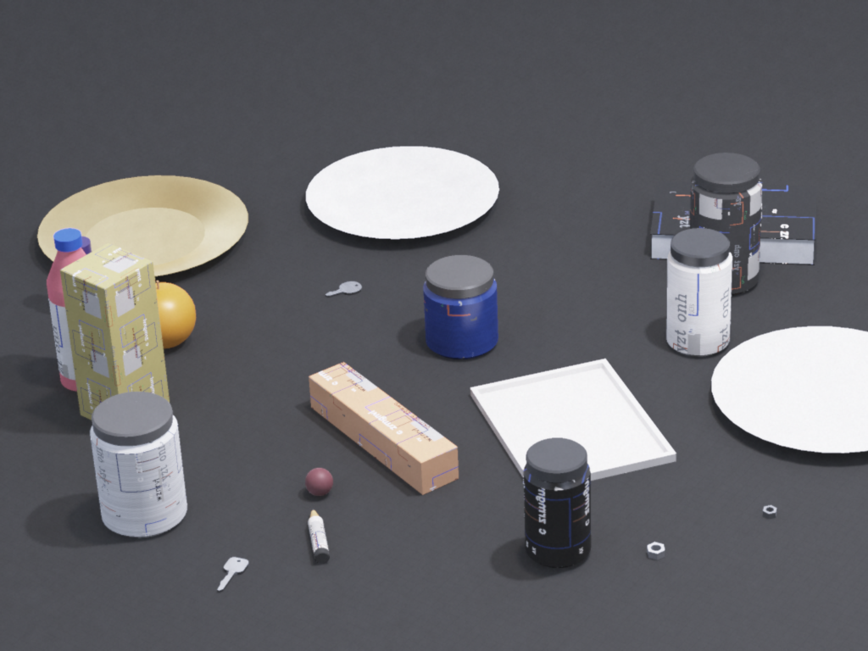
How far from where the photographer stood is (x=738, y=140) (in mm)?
3093

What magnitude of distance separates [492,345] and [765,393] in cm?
31.6

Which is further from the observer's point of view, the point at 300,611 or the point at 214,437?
the point at 214,437

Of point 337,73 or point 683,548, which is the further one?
point 337,73

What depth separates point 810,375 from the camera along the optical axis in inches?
102.37

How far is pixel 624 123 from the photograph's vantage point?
10.326 feet

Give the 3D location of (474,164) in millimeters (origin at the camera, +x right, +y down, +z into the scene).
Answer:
(52, -206, 3023)

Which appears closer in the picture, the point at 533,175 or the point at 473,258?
the point at 473,258

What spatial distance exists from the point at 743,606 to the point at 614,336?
505mm

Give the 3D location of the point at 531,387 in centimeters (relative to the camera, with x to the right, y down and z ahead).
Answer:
(10.8, 6.9, 260.3)

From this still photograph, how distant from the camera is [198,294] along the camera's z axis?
2810 mm

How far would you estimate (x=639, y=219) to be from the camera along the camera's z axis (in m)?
2.923

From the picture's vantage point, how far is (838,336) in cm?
264.4

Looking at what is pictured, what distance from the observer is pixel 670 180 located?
9.864ft

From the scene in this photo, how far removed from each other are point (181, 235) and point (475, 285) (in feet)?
1.574

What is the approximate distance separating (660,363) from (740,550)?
1.157 ft

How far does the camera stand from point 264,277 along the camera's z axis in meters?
2.838
